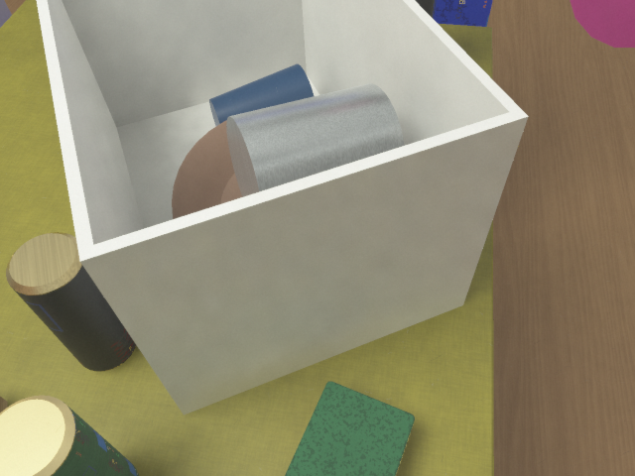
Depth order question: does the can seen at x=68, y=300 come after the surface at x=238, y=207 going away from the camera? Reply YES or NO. YES
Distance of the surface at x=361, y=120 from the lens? 39.2 cm
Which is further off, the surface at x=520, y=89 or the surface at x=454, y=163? The surface at x=520, y=89
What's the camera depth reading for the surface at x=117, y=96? 62.8 cm
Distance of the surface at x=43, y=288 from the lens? 36.7 cm
